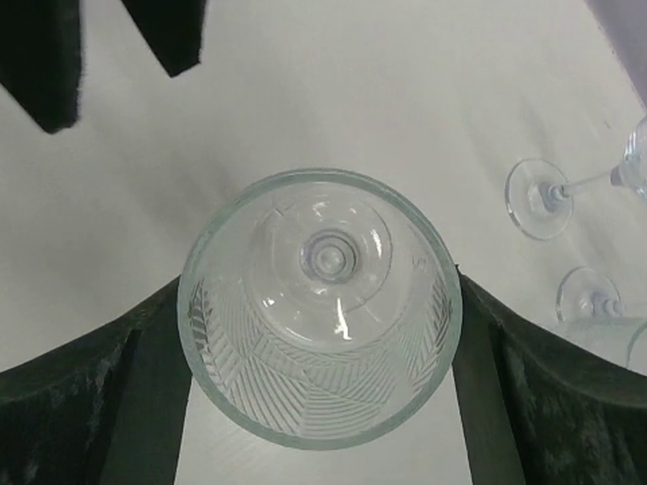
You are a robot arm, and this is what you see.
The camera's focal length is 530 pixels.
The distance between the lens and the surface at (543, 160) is 0.45 m.
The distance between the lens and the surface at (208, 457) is 0.32 m.
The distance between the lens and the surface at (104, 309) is 0.31 m.
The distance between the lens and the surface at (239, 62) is 0.36 m.
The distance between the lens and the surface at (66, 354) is 0.09 m.
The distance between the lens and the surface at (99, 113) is 0.33 m.
